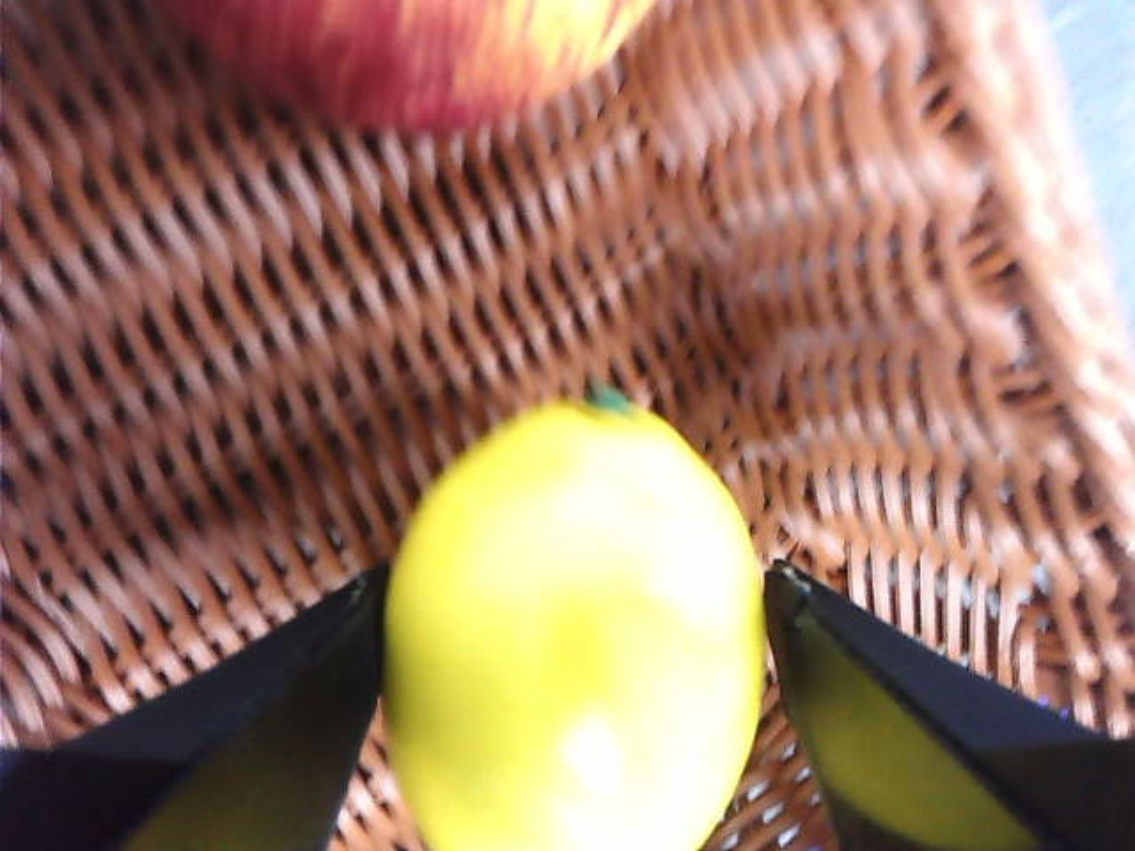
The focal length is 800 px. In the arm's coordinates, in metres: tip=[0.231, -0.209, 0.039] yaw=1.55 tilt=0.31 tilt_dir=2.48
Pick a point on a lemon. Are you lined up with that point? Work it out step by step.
Lemon: at (577, 628)
Going straight down, the gripper lands at: (580, 589)
Offset right in the image ~ -0.005 m
Offset up in the image ~ 0.004 m
Image right, in the arm's axes = (cos(yaw), sin(yaw)) = (cos(1.55), sin(1.55)) = (0.021, 1.000)
Image up, in the arm's axes = (-sin(yaw), cos(yaw)) = (-1.000, 0.021)
Move = offset right * image right + offset up * image up = -0.005 * (0.021, 1.000) + 0.004 * (-1.000, 0.021) = (-0.004, -0.005) m
New position = tip + move = (0.231, -0.209) + (-0.004, -0.005) = (0.227, -0.214) m
Length of the move = sqrt((-0.004)**2 + (-0.005)**2) = 0.006 m
Lined up (within 0.02 m)? 0.006 < 0.02, so yes
